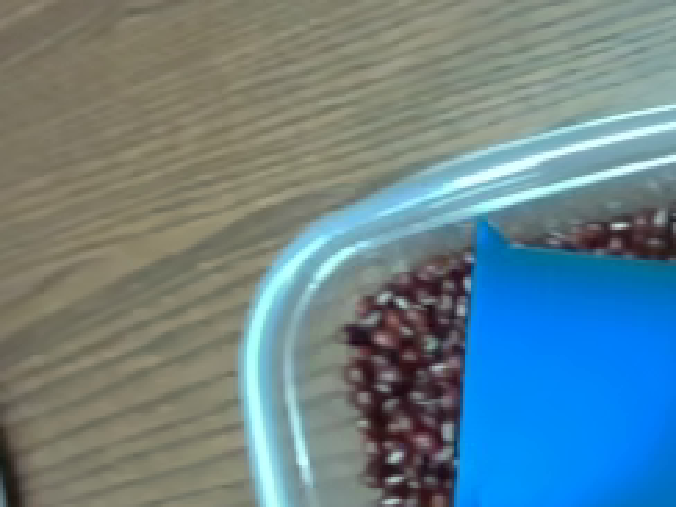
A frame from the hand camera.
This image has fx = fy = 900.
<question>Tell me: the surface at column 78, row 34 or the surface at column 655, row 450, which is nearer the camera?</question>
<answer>surface at column 655, row 450</answer>
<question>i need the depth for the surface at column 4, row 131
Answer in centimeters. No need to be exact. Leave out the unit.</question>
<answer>37</answer>
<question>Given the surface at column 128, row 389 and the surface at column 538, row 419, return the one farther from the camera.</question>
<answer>surface at column 128, row 389</answer>
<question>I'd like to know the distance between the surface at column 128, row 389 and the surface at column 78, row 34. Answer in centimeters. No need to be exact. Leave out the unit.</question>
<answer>13</answer>
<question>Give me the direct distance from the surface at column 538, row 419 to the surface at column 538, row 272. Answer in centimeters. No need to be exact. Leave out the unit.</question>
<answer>3</answer>
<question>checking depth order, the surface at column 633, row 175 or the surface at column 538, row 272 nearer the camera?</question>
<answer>surface at column 538, row 272</answer>
